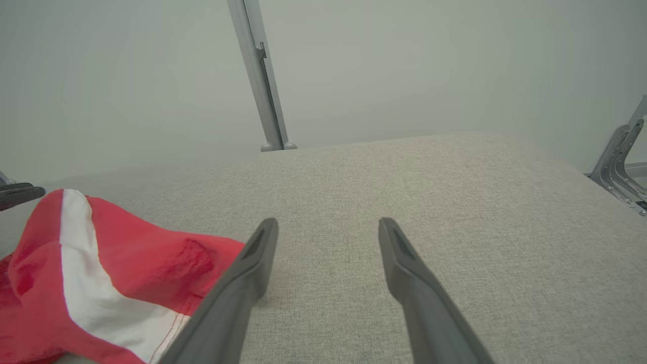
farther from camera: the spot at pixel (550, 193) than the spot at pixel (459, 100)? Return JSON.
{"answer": false}

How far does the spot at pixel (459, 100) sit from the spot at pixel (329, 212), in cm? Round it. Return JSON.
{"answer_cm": 60}

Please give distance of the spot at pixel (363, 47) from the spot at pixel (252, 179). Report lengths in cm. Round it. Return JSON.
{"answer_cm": 46}

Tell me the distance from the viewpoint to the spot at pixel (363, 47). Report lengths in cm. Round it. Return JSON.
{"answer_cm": 59}

